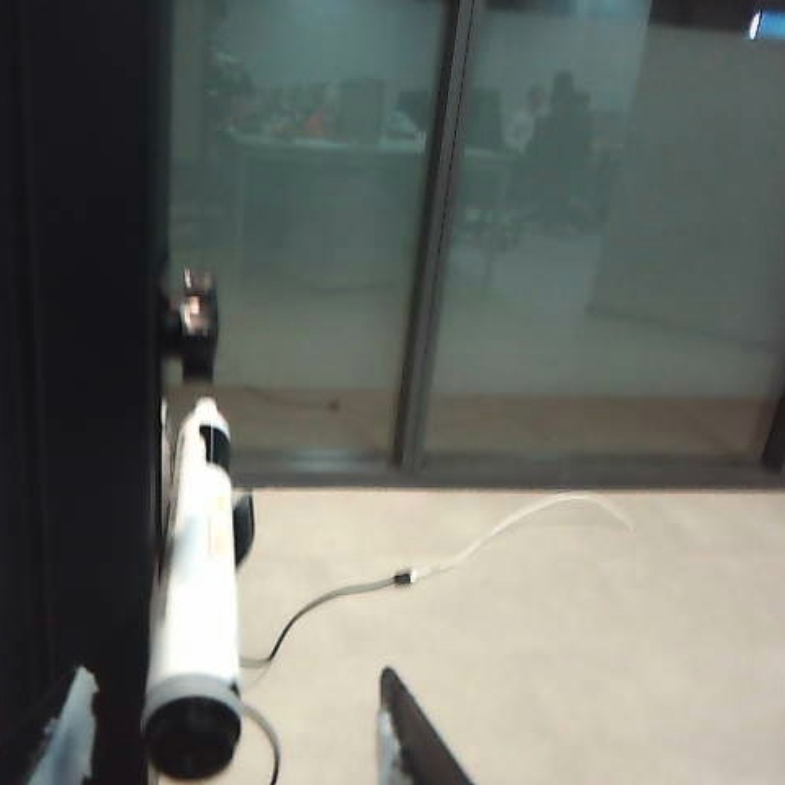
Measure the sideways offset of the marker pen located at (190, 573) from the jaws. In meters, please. left: 0.014 meters
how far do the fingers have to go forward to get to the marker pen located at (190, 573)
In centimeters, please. 4.1 centimeters
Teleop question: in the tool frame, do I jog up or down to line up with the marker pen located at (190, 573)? down
